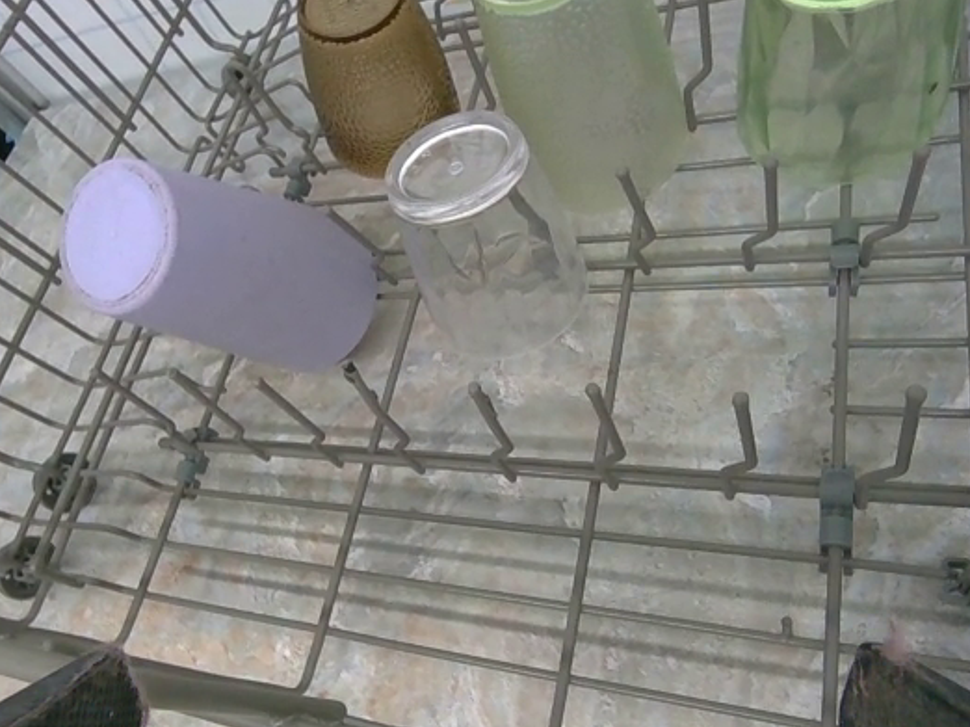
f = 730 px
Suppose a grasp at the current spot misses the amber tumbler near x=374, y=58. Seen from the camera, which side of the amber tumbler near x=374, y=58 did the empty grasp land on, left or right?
right

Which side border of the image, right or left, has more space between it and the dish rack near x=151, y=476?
right

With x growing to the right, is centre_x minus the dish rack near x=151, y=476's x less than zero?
no

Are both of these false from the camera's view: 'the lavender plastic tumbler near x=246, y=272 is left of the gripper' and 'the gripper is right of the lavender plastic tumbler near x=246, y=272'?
no

